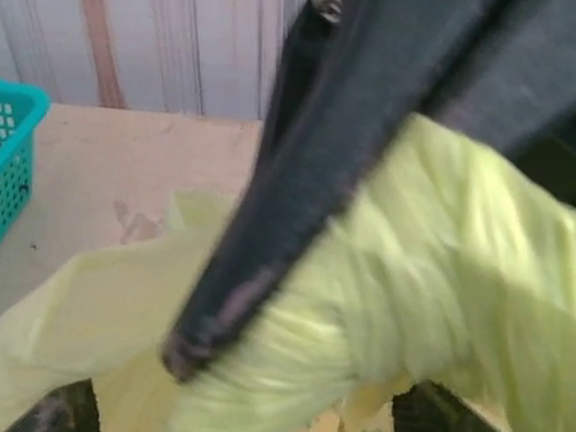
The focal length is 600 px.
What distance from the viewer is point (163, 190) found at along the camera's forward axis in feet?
1.928

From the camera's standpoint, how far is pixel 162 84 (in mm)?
725

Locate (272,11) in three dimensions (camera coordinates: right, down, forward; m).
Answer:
(-0.018, -0.226, 0.646)

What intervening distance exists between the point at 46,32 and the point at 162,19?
149mm

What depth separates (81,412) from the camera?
0.083 m

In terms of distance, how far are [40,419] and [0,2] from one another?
717 mm

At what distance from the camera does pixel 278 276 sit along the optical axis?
2.31 inches

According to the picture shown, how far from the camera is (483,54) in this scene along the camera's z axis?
6.2 cm

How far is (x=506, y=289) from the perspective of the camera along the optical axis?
2.47 inches

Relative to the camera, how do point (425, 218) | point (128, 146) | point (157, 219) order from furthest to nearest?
1. point (128, 146)
2. point (157, 219)
3. point (425, 218)

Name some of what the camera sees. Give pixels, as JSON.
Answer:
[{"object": "silver screw", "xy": [326, 6]}]

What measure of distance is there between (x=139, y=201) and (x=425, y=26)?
0.540 m

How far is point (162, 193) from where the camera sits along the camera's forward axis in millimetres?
586

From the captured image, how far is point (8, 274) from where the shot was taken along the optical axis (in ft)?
1.657

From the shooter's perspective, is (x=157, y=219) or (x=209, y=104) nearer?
(x=157, y=219)

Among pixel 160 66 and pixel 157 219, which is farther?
pixel 160 66

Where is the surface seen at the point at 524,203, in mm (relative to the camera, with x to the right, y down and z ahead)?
(24, -1, 63)
